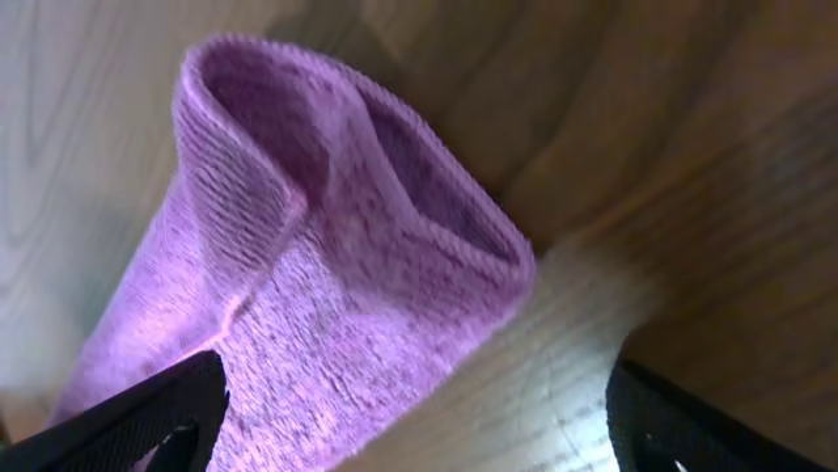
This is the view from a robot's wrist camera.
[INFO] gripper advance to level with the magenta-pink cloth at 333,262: 3.9 centimeters
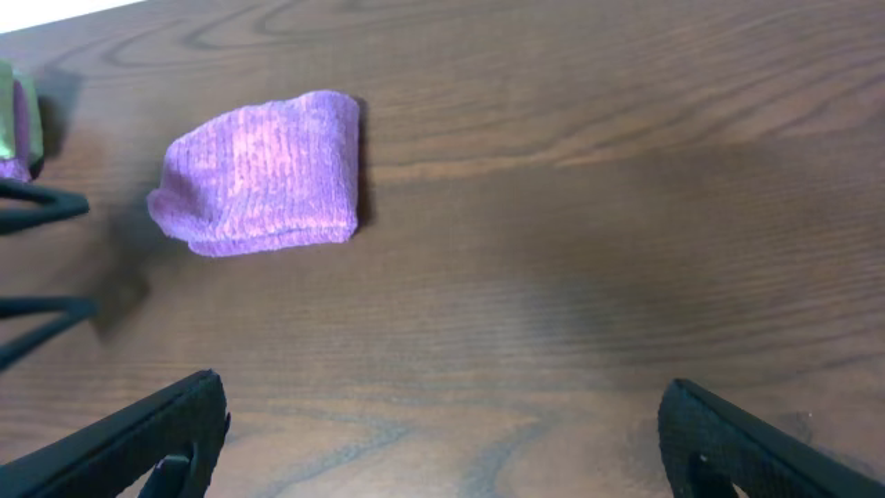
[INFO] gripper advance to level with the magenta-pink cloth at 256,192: 25.1 centimeters
